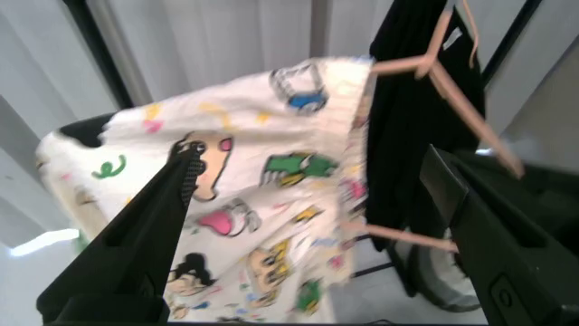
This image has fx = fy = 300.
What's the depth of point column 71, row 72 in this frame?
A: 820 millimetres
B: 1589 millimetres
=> A
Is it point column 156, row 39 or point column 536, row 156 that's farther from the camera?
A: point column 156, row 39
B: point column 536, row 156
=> B
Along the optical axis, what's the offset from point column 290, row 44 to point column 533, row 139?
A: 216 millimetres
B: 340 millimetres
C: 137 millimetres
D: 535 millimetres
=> D
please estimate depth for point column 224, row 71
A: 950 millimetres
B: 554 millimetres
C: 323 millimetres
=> A
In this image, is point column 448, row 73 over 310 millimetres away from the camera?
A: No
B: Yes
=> B
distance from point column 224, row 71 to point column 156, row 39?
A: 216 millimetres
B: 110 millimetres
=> A
